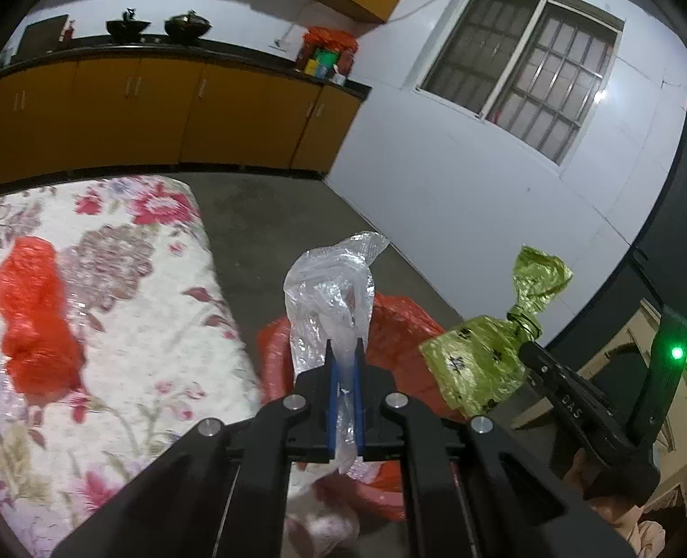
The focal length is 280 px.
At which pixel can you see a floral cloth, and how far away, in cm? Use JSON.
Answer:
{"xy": [135, 328], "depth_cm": 19.9}

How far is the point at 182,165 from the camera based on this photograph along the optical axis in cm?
141.7

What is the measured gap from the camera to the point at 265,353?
0.837 feet

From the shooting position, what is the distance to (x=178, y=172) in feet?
4.558

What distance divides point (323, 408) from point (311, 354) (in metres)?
0.047

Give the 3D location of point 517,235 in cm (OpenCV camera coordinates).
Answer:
(87.2, -22.1, 117.1)

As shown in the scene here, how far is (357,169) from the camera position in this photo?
1.891 meters

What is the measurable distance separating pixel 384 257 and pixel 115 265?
146.4 cm

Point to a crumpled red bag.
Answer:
(32, 314)

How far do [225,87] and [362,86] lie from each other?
1.045 m

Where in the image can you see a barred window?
[525,72]

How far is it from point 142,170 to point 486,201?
195.4cm

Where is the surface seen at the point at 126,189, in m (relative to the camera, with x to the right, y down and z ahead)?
(-0.345, -0.144, 0.322)

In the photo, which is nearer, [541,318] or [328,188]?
[541,318]

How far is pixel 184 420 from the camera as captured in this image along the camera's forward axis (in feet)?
0.547

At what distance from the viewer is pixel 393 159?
5.450 ft

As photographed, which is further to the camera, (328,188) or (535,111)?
(328,188)

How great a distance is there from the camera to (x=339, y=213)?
71.54 inches

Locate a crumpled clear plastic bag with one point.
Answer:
(329, 293)

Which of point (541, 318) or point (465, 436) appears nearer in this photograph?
point (465, 436)

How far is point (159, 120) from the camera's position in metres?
1.075
